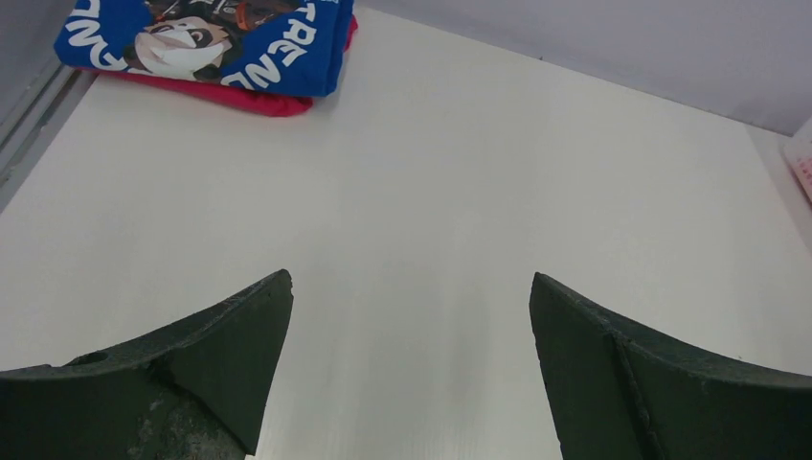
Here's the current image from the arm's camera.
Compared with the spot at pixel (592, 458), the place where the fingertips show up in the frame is higher.
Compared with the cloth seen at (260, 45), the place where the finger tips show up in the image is lower.
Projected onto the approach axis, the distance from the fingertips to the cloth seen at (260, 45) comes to 29.6 cm.
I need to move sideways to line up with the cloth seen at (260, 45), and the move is 14.2 cm to the left.
